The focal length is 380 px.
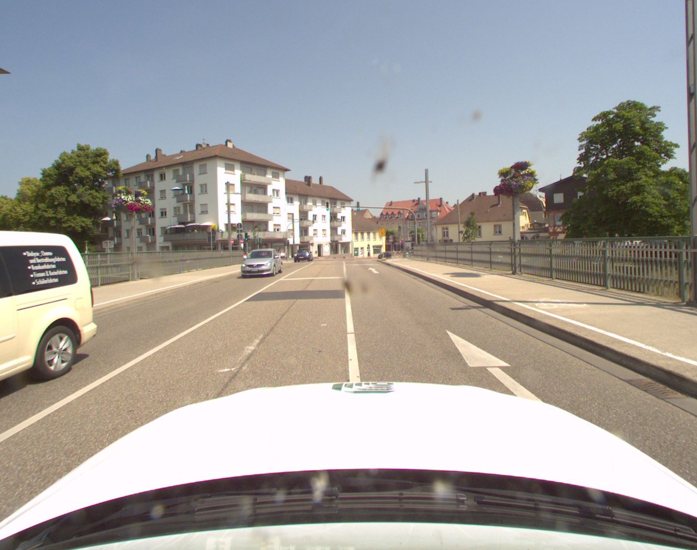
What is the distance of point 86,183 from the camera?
179 ft

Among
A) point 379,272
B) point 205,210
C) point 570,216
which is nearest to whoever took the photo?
point 379,272

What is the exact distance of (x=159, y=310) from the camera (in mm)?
9859

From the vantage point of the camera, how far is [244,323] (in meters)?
7.52

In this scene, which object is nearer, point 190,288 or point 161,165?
point 190,288

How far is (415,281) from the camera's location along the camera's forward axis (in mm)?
14809

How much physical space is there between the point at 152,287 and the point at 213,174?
138 feet

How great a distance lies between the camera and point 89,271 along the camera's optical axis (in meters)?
5.41

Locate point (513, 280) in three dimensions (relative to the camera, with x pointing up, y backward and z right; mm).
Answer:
(-148, -12421, 5440)

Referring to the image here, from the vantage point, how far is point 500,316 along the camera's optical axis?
7.60 m

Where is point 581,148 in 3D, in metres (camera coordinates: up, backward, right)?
(11.37, -33.07, 21.22)

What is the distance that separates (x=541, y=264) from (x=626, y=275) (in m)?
3.80

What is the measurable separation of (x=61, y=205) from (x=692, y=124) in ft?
219

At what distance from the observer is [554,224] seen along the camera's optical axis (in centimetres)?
5360

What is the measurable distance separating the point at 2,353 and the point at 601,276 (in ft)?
37.8

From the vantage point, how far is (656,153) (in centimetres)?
2693

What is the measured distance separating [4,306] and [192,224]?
53.4m

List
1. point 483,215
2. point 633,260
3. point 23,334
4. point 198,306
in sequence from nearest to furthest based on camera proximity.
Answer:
point 23,334 < point 633,260 < point 198,306 < point 483,215

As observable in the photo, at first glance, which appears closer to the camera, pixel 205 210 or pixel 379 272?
pixel 379 272

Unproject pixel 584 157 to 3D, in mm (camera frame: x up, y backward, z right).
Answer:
(10174, -31997, 20816)

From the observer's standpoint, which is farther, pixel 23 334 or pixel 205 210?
pixel 205 210

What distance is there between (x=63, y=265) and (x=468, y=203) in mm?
73916

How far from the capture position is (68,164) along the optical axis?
173 ft
